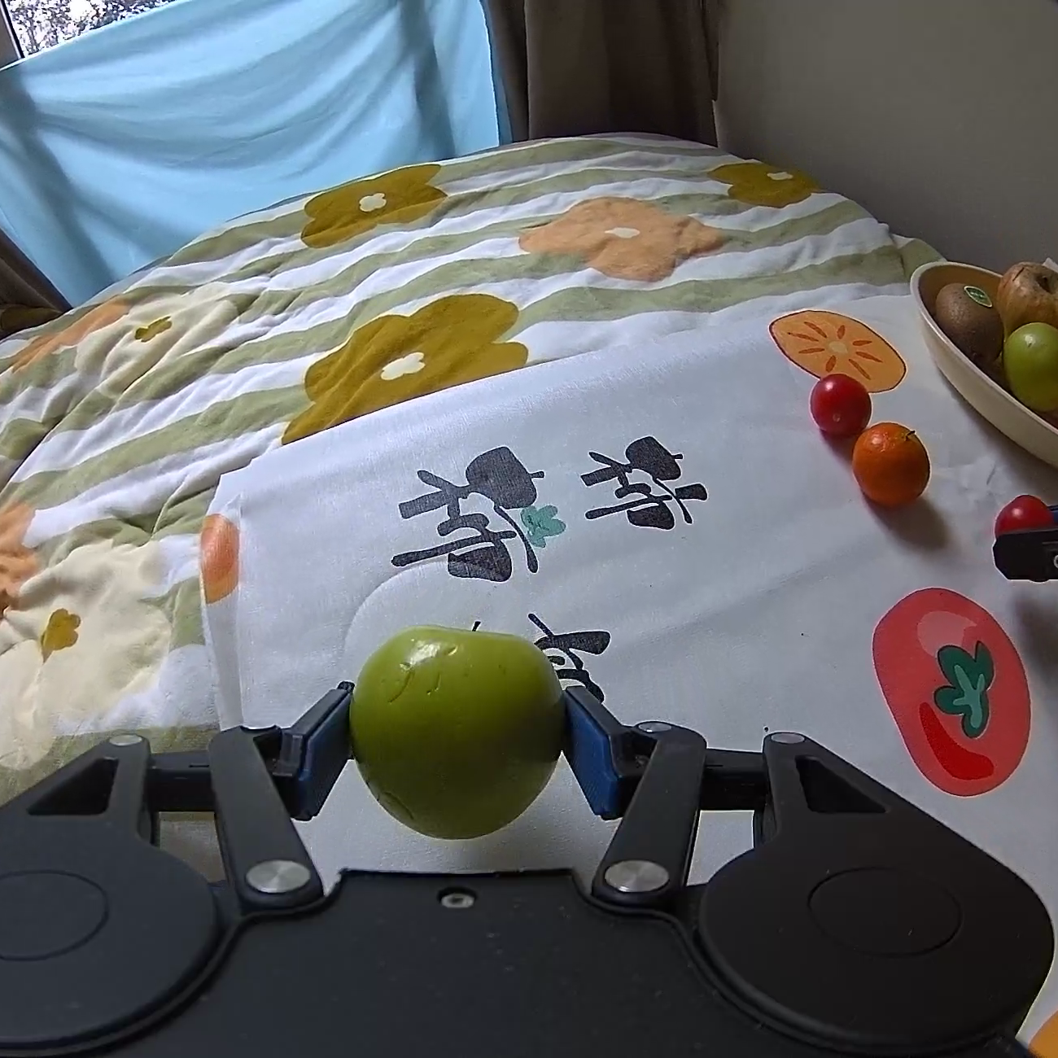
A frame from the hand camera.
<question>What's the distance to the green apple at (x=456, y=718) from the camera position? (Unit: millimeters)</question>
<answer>122</answer>
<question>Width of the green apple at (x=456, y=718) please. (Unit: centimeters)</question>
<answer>4.7</answer>
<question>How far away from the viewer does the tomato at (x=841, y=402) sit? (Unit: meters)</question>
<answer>0.228</answer>
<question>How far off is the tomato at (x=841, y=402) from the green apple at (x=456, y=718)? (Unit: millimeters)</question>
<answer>229</answer>
